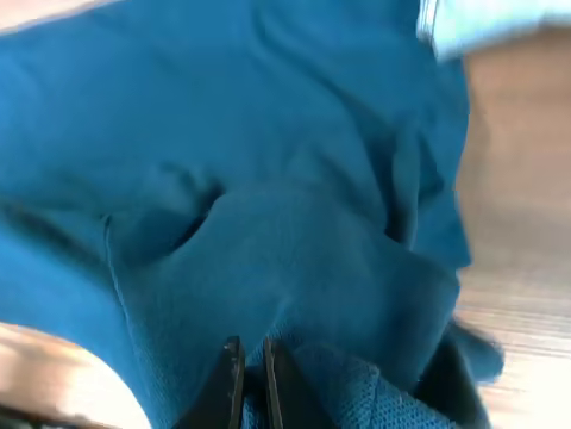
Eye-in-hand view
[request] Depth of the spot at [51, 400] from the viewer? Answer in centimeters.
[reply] 50.9 cm, roughly.
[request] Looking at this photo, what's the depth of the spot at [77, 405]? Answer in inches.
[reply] Estimated at 19.5 in.
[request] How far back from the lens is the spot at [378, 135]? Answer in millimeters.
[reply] I'd say 345 mm.
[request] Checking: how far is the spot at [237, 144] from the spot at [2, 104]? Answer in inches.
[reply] It's about 12.9 in.
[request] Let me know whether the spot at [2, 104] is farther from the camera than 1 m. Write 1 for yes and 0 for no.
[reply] 0
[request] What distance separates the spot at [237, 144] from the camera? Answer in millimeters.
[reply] It's about 381 mm away.
